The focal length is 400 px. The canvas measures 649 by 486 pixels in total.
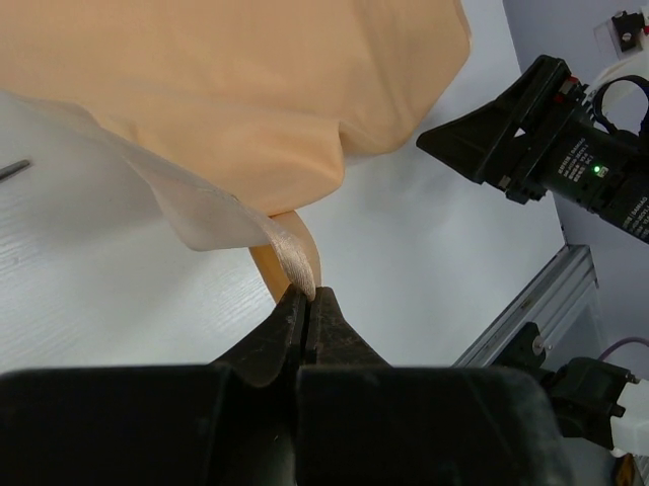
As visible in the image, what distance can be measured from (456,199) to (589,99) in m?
0.203

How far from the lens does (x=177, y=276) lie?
306 millimetres

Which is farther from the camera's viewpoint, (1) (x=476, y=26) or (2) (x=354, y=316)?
(1) (x=476, y=26)

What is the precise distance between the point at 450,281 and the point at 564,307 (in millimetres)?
284

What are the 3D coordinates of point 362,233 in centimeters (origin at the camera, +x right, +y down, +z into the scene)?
(3.6, -1.6, 40.6)

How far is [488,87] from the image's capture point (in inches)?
20.30

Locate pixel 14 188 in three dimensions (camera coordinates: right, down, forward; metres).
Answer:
(-0.199, -0.038, 0.249)

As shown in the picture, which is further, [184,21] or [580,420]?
[580,420]

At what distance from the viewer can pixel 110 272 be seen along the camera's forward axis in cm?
28.0

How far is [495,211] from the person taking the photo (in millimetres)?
532

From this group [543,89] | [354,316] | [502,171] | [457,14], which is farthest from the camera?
[457,14]

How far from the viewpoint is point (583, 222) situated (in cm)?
65.1

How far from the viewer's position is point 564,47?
54.5 centimetres

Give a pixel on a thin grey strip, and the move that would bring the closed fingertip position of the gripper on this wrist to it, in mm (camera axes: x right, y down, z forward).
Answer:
[12, 169], offset (-193, -66, 99)

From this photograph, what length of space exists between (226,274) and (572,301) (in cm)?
59.1

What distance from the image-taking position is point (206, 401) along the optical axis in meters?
0.034

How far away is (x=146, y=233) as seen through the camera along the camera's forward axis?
0.293 m

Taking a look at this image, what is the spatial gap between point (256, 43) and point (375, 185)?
17.5 cm
